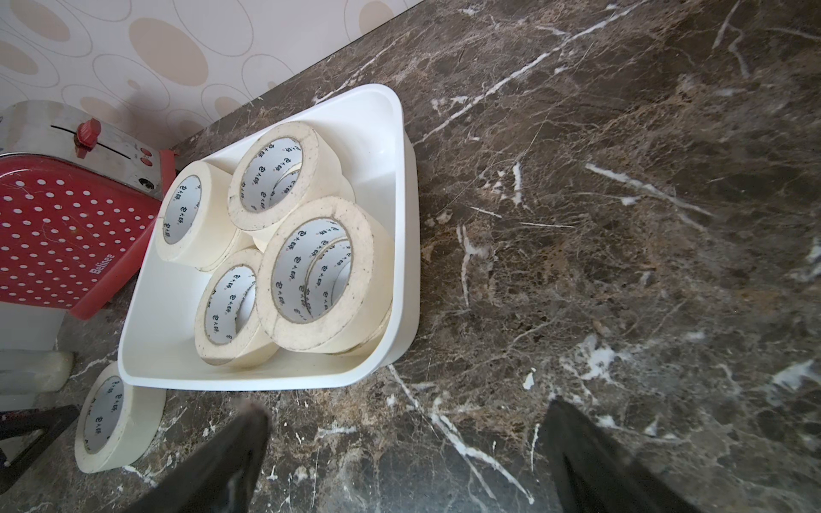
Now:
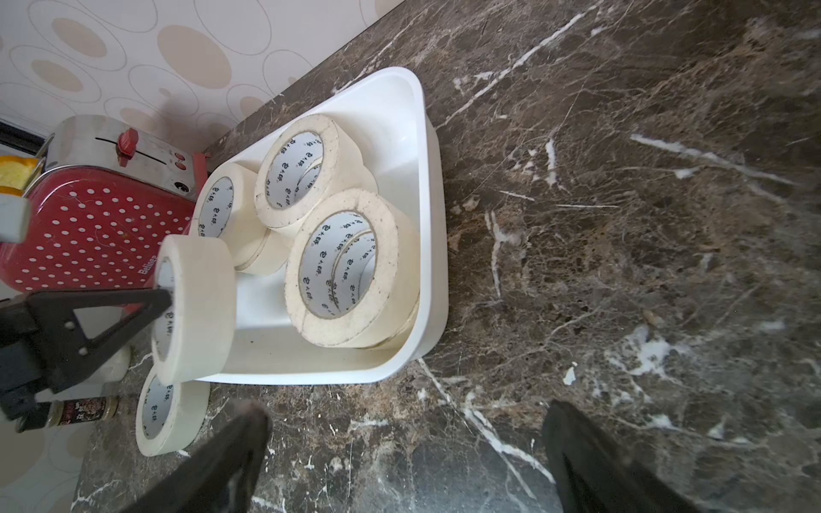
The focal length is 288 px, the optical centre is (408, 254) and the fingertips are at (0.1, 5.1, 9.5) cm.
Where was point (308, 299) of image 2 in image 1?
[280, 303]
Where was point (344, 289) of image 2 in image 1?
[317, 295]
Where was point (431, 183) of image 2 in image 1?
[407, 195]
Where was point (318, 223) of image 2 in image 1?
[294, 229]
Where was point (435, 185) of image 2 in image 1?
[410, 197]
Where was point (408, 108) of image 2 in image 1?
[387, 123]
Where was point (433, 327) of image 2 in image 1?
[404, 333]
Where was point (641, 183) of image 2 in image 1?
[593, 207]
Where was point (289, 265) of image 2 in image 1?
[261, 269]
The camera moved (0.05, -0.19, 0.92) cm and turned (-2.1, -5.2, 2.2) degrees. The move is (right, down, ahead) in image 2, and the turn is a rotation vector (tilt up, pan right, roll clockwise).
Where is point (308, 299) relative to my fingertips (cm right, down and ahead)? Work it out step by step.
In image 1: (280, 303)
Lens distortion: small
Corrected for the turn = (280, 303) rotated by (2.1, 5.2, -2.2) degrees = (312, 295)
Disparity in x = 312 - 308 = 4 px, too small to triangulate
Estimated depth ≈ 23.2 cm
Right of the camera ≈ -8.1 cm
Down from the camera ≈ 3.4 cm
From the fingertips = (right, down, depth) - fingertips = (-8.1, 3.4, 23.2) - (0.1, 5.1, 9.5) = (-8.2, -1.7, 13.7) cm
If I closed now, would that point be between the fingertips? no
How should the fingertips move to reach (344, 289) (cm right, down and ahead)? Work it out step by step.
In image 1: (317, 295)
Lens distortion: small
Corrected for the turn = (317, 295) rotated by (2.1, 5.2, -2.2) degrees = (347, 286)
Disparity in x = 347 - 344 = 3 px, too small to triangulate
Estimated depth ≈ 27.7 cm
Right of the camera ≈ -6.2 cm
Down from the camera ≈ 3.1 cm
From the fingertips = (right, down, depth) - fingertips = (-6.2, 3.1, 27.7) - (0.1, 5.1, 9.5) = (-6.3, -2.0, 18.2) cm
If I closed now, would that point be between the fingertips? no
